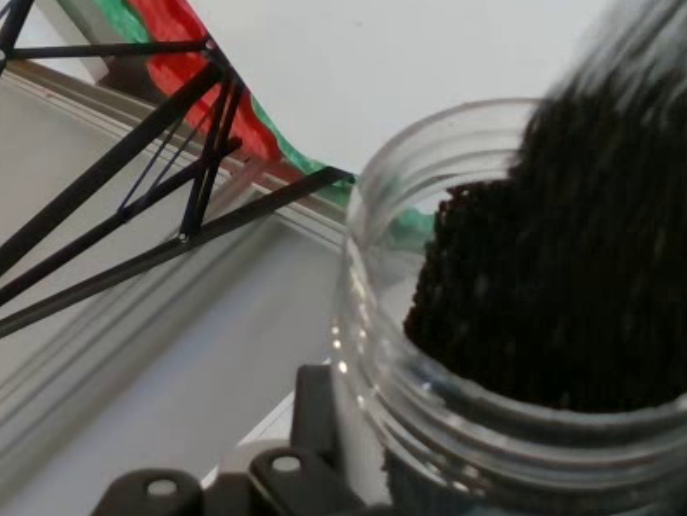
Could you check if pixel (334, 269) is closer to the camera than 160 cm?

yes

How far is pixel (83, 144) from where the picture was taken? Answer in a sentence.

In camera coordinates, pixel (83, 144) has a depth of 175.2 cm.

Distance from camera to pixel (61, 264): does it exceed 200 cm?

no

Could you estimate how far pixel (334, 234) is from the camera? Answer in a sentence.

From the viewpoint of this photo, pixel (334, 234) is 107.1 cm away.

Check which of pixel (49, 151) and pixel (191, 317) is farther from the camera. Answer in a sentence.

Measured from the camera, the farther of pixel (49, 151) and pixel (191, 317) is pixel (49, 151).

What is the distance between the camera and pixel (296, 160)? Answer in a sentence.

The distance between the lens and pixel (296, 160) is 111.1 cm.

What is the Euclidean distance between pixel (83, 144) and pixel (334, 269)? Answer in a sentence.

A straight line from pixel (83, 144) to pixel (334, 269) would be 79.1 cm long.

